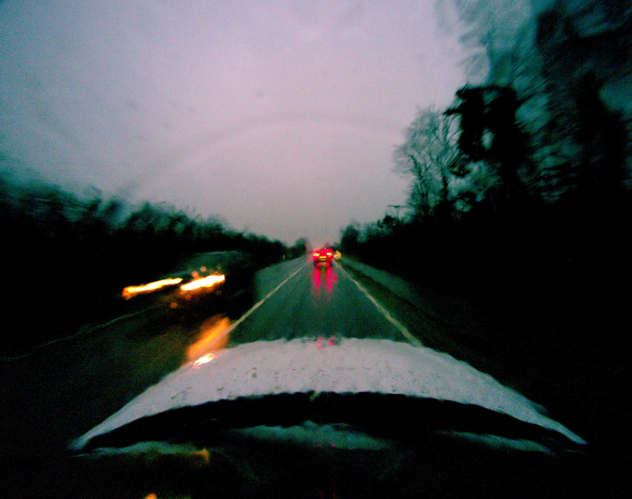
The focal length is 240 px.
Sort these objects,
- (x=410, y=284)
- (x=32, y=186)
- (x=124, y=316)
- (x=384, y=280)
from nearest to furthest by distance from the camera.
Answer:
(x=124, y=316), (x=410, y=284), (x=384, y=280), (x=32, y=186)

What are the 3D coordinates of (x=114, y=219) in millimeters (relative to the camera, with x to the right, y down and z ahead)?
(-19389, -2664, 22307)

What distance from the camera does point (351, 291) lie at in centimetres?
856

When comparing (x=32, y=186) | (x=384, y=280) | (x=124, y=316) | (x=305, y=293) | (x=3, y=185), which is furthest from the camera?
(x=32, y=186)

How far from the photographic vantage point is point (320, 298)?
7.41m

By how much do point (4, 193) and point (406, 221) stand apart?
4635 centimetres

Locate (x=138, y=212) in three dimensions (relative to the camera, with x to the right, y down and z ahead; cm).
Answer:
(-1789, -348, 2321)

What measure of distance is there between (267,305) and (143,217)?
2533 cm

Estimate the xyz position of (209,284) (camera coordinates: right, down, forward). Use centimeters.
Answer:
(-341, 112, 727)

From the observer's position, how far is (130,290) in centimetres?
1183

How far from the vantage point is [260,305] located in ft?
21.9

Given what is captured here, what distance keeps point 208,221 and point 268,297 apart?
139ft

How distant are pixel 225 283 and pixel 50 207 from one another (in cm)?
2521

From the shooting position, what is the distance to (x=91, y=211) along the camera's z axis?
793 inches

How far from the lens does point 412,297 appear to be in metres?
7.97

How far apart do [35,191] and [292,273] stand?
69.4ft

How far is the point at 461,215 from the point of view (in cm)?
3169

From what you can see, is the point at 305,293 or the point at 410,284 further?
the point at 410,284

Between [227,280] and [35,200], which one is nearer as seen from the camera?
[227,280]

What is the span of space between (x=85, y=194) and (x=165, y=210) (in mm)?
9305

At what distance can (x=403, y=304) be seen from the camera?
693 cm

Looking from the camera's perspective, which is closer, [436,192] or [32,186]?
[32,186]

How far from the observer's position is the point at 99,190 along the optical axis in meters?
20.1
